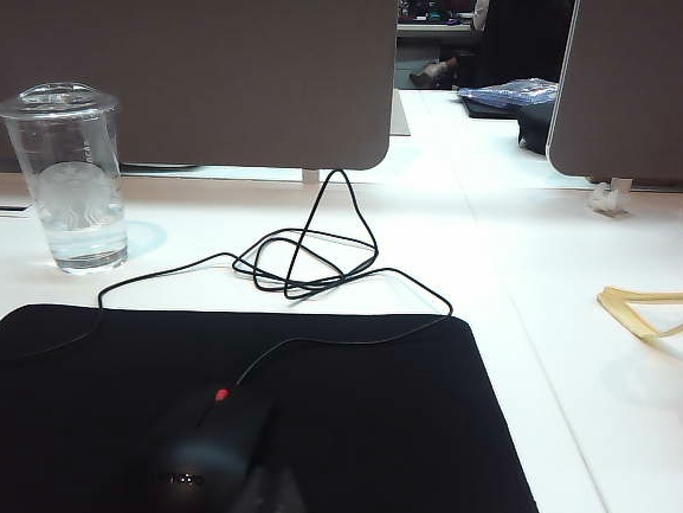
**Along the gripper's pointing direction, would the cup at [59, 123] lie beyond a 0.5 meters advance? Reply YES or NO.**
NO

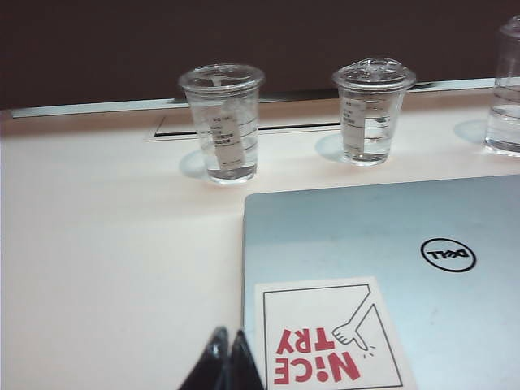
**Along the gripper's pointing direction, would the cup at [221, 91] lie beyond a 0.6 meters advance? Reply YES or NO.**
NO

